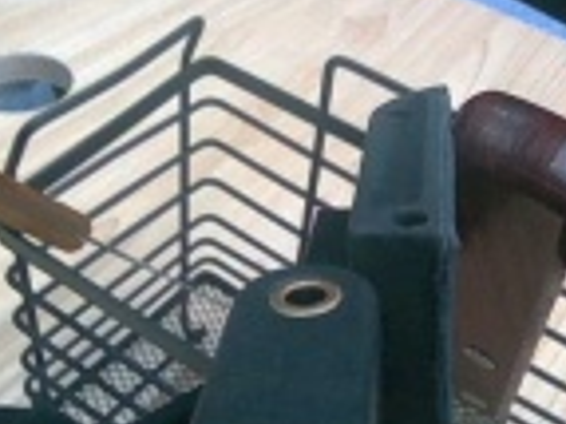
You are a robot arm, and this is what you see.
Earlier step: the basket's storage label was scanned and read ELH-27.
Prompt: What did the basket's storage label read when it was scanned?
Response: ELH-27

Prompt: How far does the brown wooden handle seen at column 528, row 196 lie from the point of view of this shot (cm)? Write numbers in words.
Response: Nine centimetres

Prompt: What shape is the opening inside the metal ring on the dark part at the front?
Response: Round

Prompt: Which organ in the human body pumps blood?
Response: The heart

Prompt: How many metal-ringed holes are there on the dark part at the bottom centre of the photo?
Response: There is one metal-ringed hole.

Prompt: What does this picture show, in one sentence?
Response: A dark wire basket holding a few handled items stands on a pale wooden surface, with dark gripper parts in the foreground.

Prompt: Guess how far pixel column 247, row 184 is from the lens. Answer in cm. Write numbers in words.
Response: Forty-one centimetres

